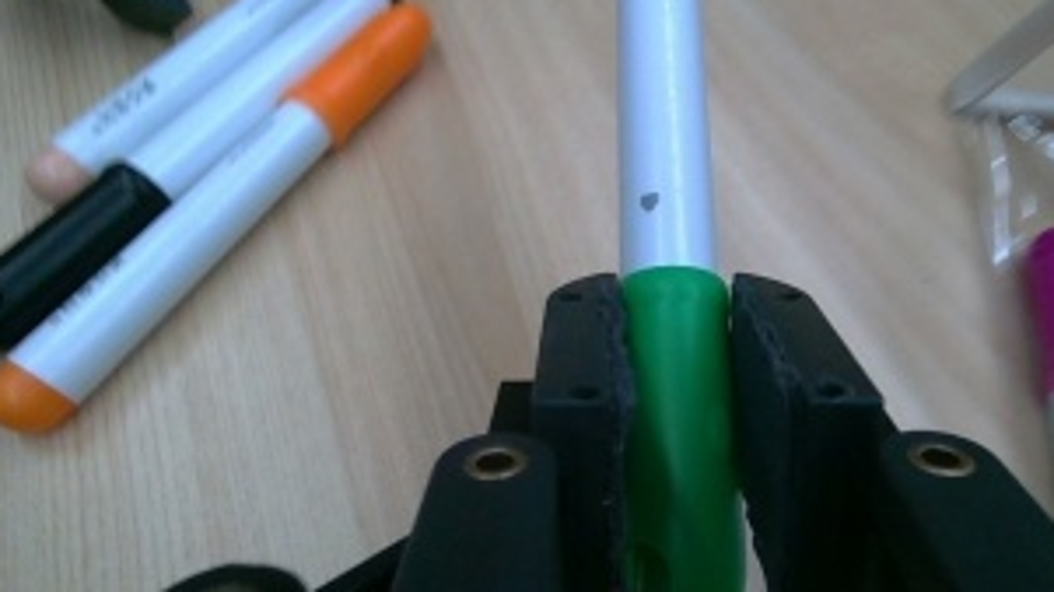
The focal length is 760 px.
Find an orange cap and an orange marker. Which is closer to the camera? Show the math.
Orange cap: pixel (348, 85), depth ≈ 18.7 cm
Orange marker: pixel (75, 348), depth ≈ 14.7 cm
Depths: 14.7 < 18.7
Closer: orange marker
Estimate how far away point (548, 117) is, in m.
0.210
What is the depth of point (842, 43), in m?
0.242
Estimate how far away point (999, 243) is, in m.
0.210
